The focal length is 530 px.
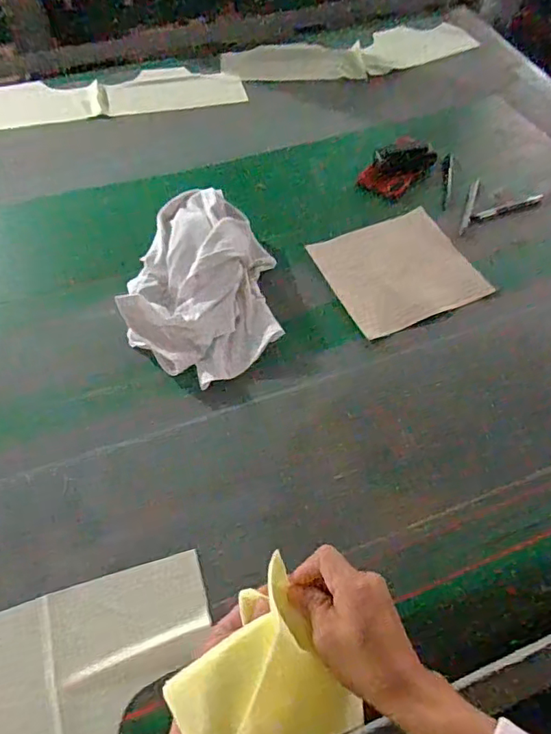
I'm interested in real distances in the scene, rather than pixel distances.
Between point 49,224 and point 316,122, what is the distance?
0.56 meters

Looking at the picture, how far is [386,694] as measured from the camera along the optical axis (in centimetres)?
38.4

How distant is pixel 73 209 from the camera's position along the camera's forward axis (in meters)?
0.92

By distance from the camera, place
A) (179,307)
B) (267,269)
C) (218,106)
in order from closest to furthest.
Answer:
(179,307), (267,269), (218,106)

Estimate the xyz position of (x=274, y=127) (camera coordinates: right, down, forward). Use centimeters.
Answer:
(-0.2, -48.6, 106.4)

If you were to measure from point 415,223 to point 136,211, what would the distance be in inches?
18.94

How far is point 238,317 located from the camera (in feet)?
2.37

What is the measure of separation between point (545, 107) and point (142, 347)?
926 millimetres

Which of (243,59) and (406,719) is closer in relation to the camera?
(406,719)

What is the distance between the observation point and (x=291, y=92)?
1.04 meters

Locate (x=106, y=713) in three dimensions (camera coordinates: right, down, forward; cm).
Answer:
(-15.7, 32.2, 48.9)

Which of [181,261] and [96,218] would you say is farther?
[96,218]

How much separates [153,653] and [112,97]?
966mm

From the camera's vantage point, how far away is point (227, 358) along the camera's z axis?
0.69 metres

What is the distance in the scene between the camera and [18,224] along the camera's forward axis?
0.87m

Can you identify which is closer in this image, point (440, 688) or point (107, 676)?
point (440, 688)

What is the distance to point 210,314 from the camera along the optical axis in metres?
0.70

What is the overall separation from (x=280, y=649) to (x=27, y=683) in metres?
0.28

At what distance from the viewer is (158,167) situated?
42.79 inches

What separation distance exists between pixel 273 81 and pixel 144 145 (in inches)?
11.29

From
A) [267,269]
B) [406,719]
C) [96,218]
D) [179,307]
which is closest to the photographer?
[406,719]

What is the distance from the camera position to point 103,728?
48.2 centimetres

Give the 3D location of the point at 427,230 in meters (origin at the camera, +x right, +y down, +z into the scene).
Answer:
(0.242, -0.217, 0.834)
